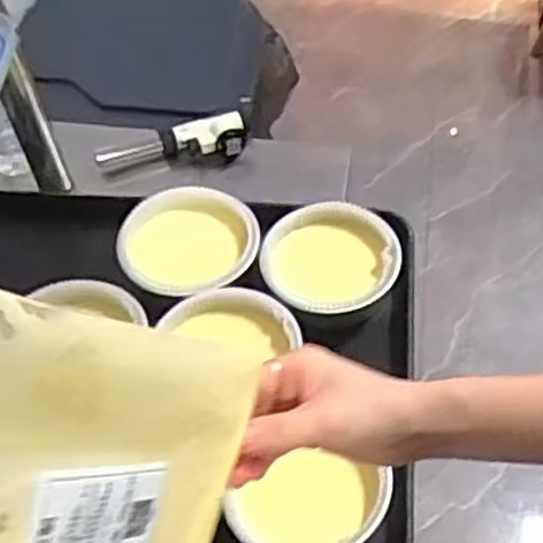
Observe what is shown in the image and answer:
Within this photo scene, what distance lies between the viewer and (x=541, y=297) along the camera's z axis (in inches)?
65.58

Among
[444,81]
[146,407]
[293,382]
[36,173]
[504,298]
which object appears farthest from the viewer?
[444,81]

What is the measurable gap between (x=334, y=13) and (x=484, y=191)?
706 millimetres

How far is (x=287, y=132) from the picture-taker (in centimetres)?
207.6

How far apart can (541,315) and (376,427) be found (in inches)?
51.80

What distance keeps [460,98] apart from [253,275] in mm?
1526

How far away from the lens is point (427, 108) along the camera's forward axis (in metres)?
2.11

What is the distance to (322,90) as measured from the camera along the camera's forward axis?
2.11 meters

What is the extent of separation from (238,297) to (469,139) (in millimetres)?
1403

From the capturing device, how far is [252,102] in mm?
1278

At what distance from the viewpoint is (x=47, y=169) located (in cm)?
89.7

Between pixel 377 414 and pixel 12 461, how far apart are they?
0.720 ft

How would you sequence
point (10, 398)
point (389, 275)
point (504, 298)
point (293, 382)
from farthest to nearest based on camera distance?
1. point (504, 298)
2. point (389, 275)
3. point (293, 382)
4. point (10, 398)

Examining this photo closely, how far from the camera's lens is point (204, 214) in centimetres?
83.3

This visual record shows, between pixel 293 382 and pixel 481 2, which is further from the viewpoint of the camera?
pixel 481 2

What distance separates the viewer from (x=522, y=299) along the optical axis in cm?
166.3

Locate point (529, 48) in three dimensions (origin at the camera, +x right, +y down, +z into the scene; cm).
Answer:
(73.6, -63.6, 217.7)

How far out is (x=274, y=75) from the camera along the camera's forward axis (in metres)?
1.27

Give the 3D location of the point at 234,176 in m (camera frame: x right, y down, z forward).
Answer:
(-0.040, -0.109, 0.923)

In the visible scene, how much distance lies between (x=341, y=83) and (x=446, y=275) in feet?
2.25

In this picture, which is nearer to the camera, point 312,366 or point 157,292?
point 312,366

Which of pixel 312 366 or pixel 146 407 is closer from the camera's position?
pixel 146 407

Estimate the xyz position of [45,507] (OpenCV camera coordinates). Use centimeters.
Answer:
(-7.7, 8.2, 28.1)
